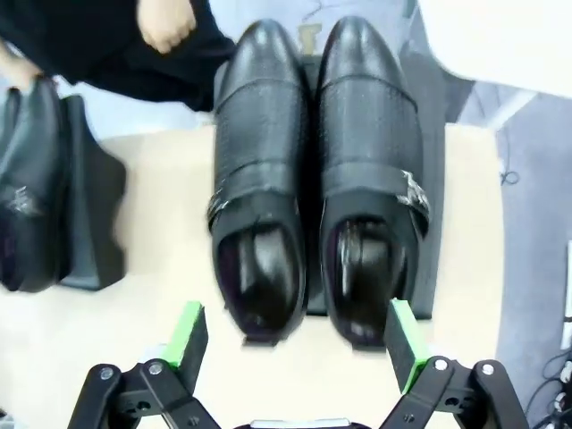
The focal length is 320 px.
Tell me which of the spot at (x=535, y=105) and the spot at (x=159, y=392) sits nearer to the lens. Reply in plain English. Of the spot at (x=159, y=392) and the spot at (x=535, y=105), the one nearer the lens is the spot at (x=159, y=392).
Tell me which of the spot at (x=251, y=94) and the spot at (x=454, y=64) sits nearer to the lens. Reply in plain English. Of the spot at (x=454, y=64) and the spot at (x=251, y=94), the one nearer the lens is the spot at (x=251, y=94).
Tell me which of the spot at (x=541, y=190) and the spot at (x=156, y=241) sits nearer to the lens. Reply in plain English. Of the spot at (x=156, y=241) and the spot at (x=541, y=190), the one nearer the lens is the spot at (x=156, y=241).
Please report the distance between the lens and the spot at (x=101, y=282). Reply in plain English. The camera is separated from the spot at (x=101, y=282) by 13.9 inches.
